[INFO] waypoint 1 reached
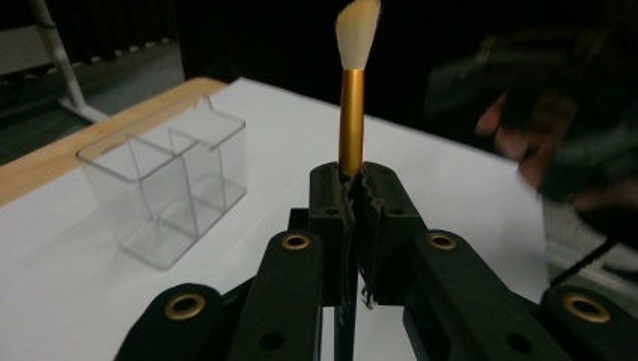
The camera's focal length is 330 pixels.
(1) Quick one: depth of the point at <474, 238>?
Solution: Approx. 350 mm
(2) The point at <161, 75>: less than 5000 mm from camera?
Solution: Yes
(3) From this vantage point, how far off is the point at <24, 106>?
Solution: Approx. 1578 mm
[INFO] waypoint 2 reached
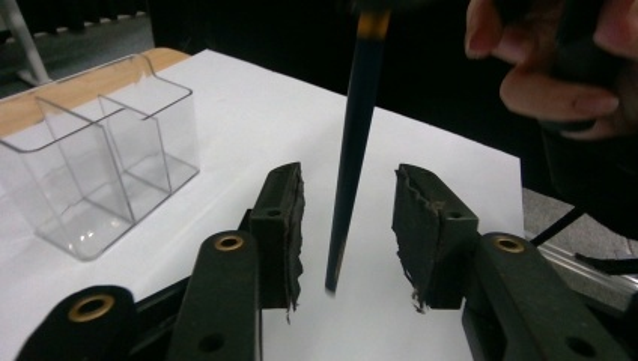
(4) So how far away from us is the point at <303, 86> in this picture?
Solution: Approx. 492 mm
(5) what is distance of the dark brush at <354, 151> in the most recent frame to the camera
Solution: Approx. 83 mm
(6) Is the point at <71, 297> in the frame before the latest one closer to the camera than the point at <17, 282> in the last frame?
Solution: No
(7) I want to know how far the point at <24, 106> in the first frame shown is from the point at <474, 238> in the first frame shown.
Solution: Approx. 2061 mm
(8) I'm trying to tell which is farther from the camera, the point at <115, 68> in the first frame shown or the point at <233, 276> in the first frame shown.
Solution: The point at <115, 68> in the first frame shown
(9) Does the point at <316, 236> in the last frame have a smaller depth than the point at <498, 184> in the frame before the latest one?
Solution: Yes
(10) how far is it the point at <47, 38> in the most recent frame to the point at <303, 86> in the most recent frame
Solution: Approx. 2115 mm
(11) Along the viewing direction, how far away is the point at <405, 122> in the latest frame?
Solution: Approx. 460 mm
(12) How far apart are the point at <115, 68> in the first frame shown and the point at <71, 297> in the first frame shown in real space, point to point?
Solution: Approx. 2207 mm
